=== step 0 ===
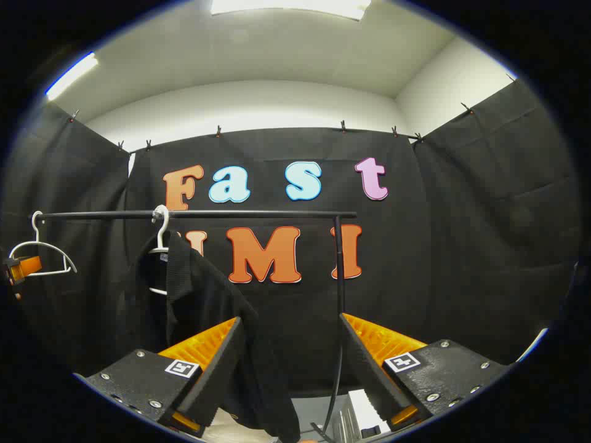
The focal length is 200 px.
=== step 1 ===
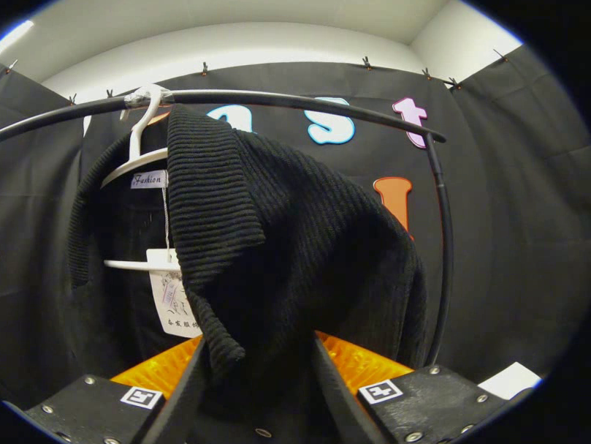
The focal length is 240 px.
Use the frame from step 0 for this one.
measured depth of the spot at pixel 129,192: 1012 mm.
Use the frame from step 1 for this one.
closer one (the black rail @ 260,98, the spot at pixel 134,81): The black rail @ 260,98.
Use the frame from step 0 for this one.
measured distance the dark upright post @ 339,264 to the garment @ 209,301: 338 mm.
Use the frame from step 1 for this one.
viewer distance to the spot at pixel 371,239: 119 mm.
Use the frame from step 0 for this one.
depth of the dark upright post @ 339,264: 495 mm.
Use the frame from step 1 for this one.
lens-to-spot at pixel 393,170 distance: 894 mm.
